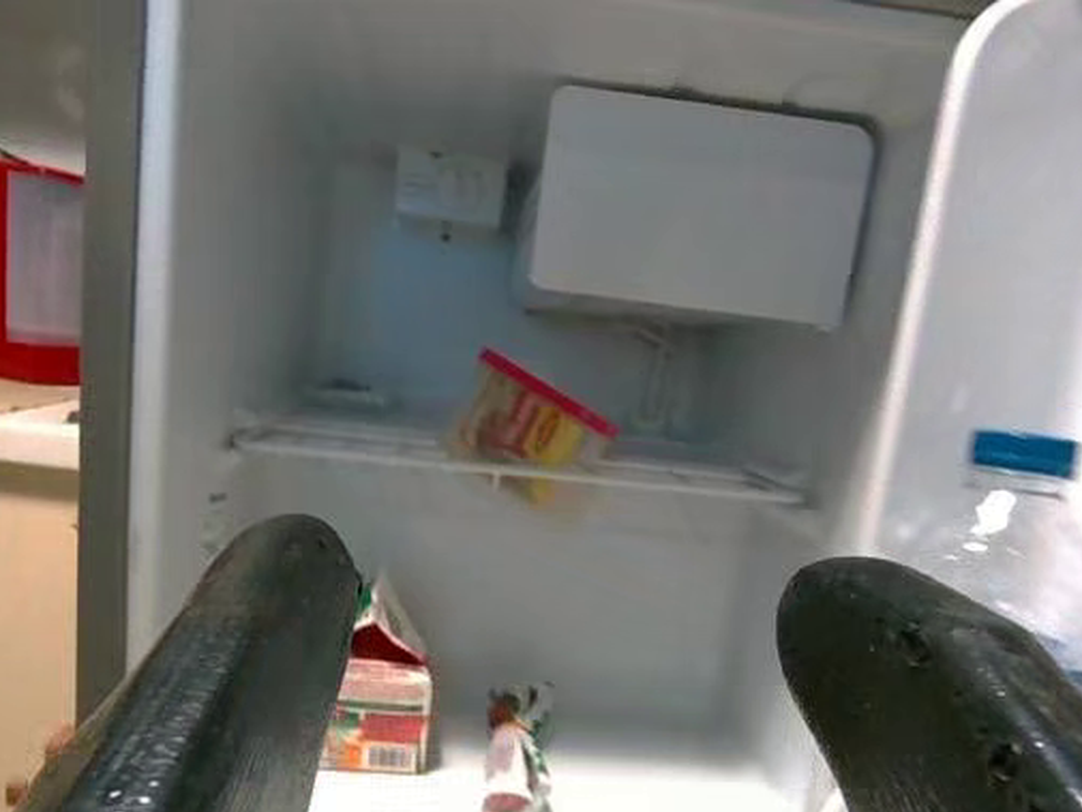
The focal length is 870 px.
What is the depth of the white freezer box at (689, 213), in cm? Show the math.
Real size ≈ 17.3 cm
Endpoints: (532, 192), (859, 237)
Size in pixels = √((859 − 532)² + (237 − 192)²) = 330 px
Depth = focal length × real size / size in pixels = 870 × 17.3 / 330 = 45.6 cm
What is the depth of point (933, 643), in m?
0.073
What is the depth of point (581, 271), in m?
0.451
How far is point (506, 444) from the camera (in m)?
0.490
